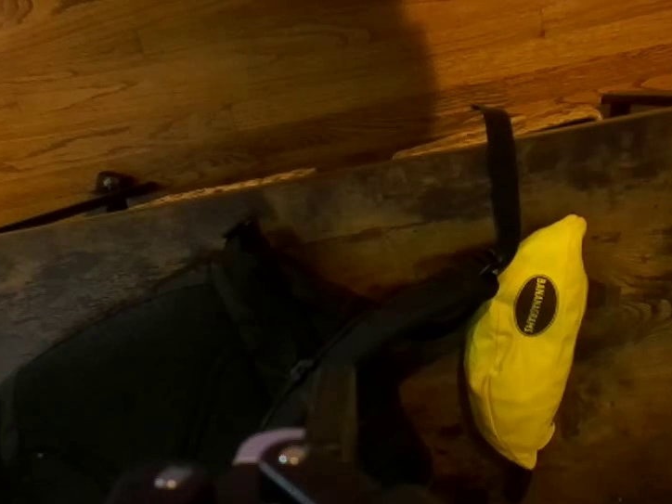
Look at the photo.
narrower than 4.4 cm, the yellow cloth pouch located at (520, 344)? nope
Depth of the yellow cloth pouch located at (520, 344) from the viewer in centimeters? 52.3 cm
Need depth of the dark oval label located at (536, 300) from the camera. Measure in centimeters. 51.3 cm
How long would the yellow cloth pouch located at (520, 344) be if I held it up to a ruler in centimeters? 18.2 cm
